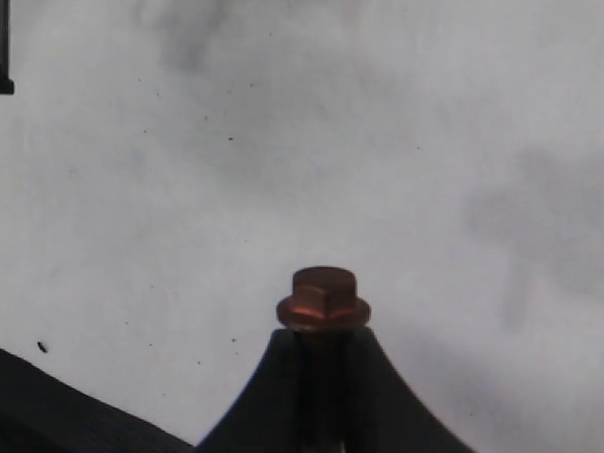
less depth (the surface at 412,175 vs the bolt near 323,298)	bolt near 323,298
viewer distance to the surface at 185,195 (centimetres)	28.5
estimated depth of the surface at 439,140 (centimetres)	24.6
